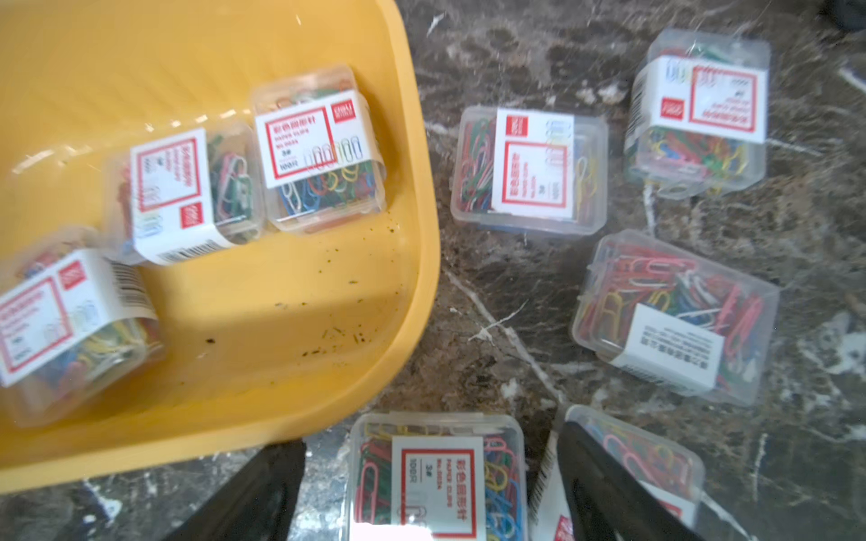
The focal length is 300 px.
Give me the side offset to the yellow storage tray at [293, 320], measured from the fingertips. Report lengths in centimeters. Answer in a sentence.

For the fingers to line up with the yellow storage tray at [293, 320], the hand should shift 7.0cm left.

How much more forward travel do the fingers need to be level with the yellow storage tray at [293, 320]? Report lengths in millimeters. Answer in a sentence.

The remaining forward travel before the fingers are even with the yellow storage tray at [293, 320] is 60mm.

